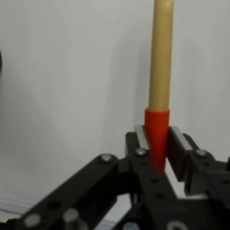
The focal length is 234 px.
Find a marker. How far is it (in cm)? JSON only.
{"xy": [159, 82], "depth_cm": 15.1}
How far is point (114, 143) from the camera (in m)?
0.28
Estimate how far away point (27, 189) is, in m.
0.35
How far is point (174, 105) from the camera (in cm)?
24.3
